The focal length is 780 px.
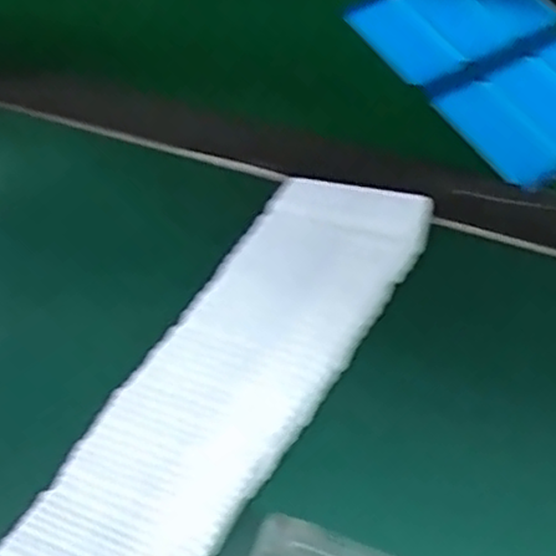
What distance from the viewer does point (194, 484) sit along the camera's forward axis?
0.356 metres

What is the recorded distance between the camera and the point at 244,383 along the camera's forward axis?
386 mm

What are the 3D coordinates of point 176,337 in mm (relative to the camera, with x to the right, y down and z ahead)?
(-52, 31, 395)

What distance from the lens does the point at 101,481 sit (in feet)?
1.177

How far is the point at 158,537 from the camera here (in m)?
0.344

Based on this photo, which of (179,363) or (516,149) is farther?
(516,149)

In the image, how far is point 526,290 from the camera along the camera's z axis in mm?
399

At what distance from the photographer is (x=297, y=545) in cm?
33.2

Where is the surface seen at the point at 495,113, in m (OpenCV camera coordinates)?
(0.131, -0.098, 0.477)

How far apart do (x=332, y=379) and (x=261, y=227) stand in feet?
0.320

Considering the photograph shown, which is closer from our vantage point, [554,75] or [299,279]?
[299,279]

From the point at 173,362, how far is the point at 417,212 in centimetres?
15.6

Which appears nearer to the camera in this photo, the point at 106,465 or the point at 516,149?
the point at 106,465

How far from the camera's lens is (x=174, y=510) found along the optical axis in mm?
350

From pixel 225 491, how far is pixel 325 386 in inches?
2.81

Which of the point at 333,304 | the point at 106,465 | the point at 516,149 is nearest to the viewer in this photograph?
the point at 106,465

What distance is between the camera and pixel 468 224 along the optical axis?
0.425 metres

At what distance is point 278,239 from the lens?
426 mm

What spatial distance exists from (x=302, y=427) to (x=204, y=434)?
0.156 ft

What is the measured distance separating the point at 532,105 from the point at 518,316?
0.503 ft

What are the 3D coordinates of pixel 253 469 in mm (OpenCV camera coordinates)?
(-12, 90, 359)

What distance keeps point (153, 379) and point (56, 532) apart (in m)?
0.085

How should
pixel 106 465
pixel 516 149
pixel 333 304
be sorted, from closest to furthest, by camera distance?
pixel 106 465 < pixel 333 304 < pixel 516 149
